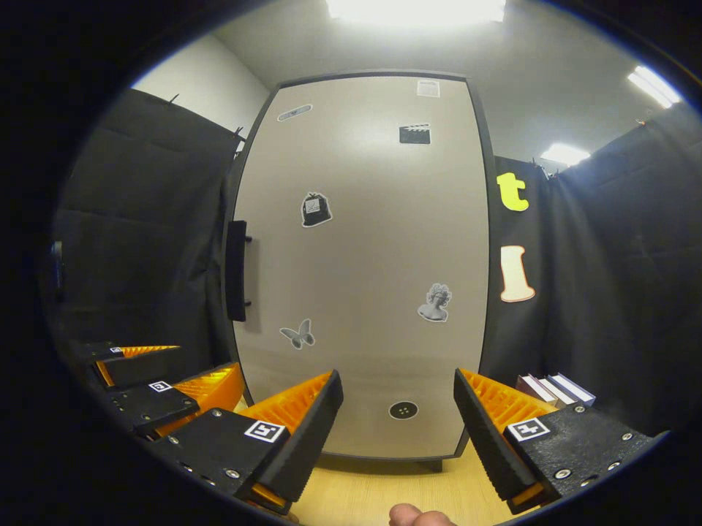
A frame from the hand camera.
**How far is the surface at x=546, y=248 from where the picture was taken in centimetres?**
I'd say 74 centimetres.

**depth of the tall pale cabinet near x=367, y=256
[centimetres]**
Its depth is about 29 centimetres.

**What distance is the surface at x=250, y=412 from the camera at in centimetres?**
Estimated at 9 centimetres.

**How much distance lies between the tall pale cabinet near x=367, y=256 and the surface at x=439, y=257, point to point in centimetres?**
They're about 9 centimetres apart.

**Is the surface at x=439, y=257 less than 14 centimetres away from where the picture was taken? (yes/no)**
No.

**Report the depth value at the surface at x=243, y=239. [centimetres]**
Maybe 29 centimetres.

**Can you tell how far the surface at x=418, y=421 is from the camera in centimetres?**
It's roughly 27 centimetres from the lens.

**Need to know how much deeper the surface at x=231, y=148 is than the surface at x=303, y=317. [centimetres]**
92 centimetres.

